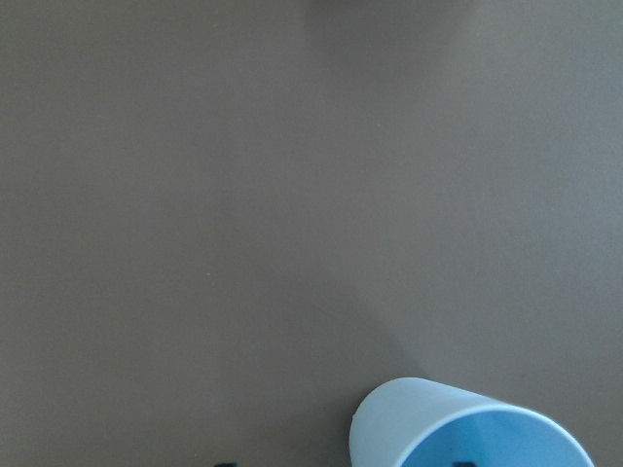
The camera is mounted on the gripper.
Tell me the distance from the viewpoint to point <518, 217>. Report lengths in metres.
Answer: 0.234 metres.
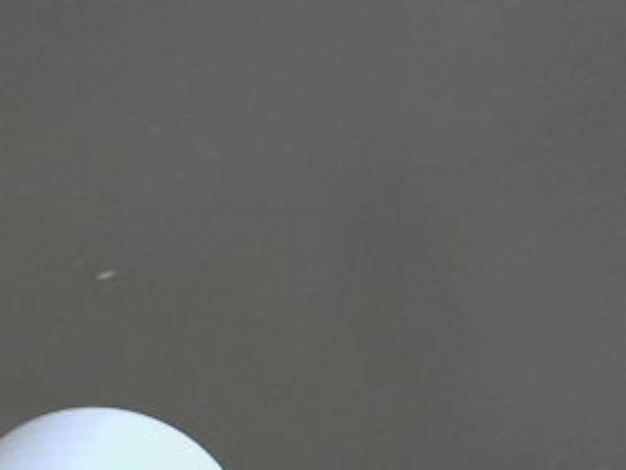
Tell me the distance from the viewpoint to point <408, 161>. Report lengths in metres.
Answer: 0.248 metres.
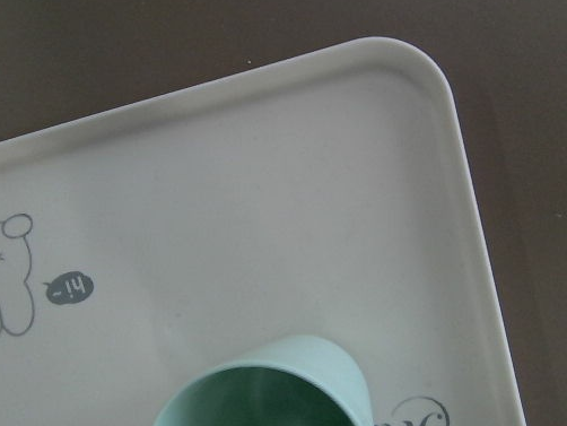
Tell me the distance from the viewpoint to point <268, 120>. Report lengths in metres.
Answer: 0.247 metres.
